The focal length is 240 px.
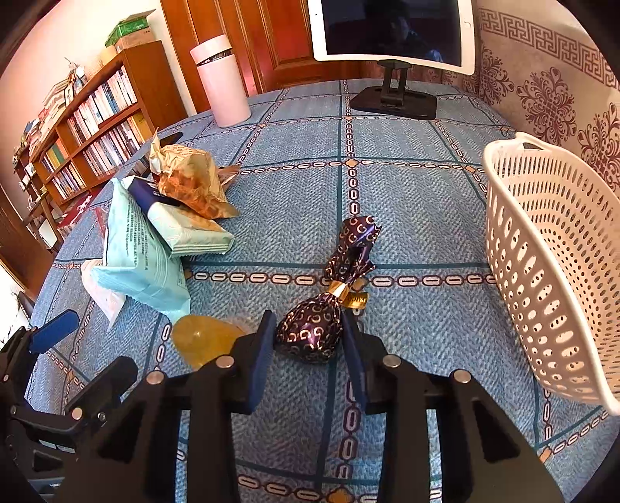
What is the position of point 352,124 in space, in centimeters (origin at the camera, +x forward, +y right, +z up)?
(27.3, 5.7, 17.1)

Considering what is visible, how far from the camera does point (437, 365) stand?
0.102 metres

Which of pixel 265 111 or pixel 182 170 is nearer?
pixel 182 170

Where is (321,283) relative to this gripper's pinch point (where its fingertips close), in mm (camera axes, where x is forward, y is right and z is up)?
(16, 7, 19)

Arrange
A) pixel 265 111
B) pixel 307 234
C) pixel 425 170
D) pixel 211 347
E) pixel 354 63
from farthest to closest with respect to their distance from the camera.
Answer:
pixel 354 63 > pixel 265 111 > pixel 425 170 > pixel 307 234 > pixel 211 347

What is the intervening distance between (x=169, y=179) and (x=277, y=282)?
106 millimetres

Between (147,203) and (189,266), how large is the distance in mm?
61

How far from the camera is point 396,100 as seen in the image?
278 mm

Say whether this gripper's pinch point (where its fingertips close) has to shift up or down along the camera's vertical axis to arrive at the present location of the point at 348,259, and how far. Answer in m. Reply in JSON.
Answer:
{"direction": "up", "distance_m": 0.035}

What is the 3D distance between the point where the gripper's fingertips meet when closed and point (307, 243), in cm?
5.9

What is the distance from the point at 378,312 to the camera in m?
0.127

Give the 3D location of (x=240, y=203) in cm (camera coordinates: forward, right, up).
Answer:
(20.8, -6.2, 4.8)

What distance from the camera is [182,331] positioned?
0.101m

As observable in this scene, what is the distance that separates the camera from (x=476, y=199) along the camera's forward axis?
0.534ft

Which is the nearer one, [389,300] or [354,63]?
[389,300]

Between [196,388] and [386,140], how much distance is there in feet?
0.906

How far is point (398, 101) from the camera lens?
27.8 cm

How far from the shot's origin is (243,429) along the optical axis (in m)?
0.099

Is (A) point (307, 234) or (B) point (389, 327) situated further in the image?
(A) point (307, 234)

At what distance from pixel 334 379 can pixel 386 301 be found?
0.052m

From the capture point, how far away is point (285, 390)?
0.110 metres

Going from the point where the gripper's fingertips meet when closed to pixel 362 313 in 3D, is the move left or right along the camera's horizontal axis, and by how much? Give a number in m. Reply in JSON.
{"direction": "right", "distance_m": 0.029}

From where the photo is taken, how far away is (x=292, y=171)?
0.223m

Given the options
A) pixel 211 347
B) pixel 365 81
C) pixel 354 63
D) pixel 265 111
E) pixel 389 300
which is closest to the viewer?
pixel 211 347

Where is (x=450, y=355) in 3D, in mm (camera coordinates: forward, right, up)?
(103, 76, -54)

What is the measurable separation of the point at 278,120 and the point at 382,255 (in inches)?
11.06

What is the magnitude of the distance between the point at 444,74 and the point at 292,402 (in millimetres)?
641
